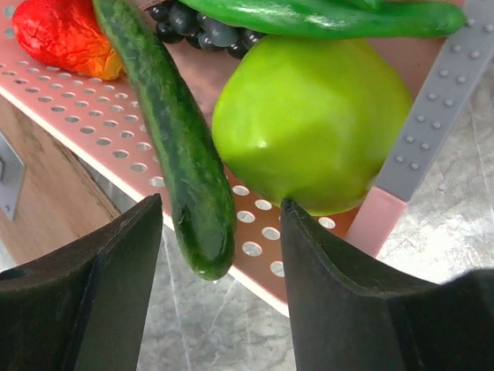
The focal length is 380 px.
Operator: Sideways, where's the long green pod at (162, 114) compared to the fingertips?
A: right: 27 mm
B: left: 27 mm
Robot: B
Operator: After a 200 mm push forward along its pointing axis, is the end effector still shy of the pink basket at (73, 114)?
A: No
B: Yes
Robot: A
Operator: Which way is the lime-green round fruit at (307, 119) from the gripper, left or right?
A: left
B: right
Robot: B
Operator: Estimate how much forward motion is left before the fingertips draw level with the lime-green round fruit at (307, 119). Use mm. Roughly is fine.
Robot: 11 mm
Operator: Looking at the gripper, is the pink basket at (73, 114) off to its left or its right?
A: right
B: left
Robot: B
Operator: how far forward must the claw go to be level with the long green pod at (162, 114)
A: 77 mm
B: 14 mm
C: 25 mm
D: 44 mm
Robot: D
